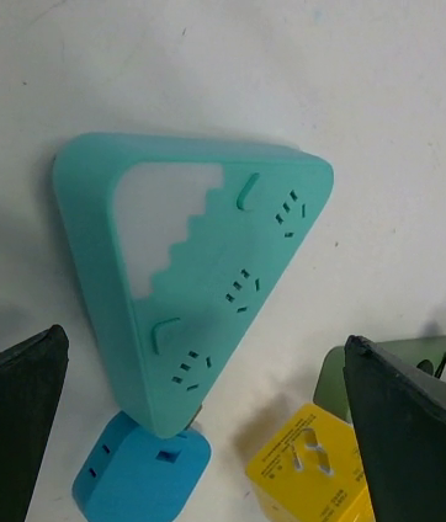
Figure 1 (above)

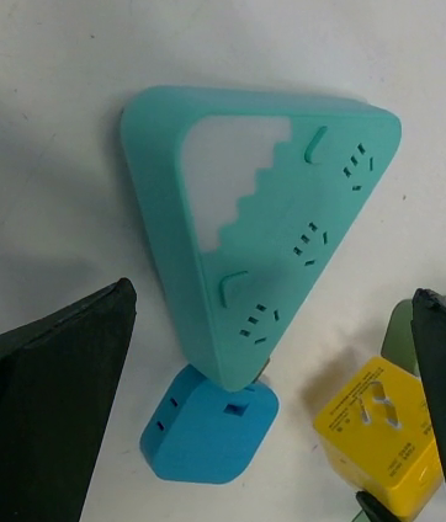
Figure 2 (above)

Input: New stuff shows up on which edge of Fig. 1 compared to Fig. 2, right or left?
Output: Right
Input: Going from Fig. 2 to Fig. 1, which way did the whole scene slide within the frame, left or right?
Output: Left
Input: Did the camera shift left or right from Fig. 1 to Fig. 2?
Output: Left
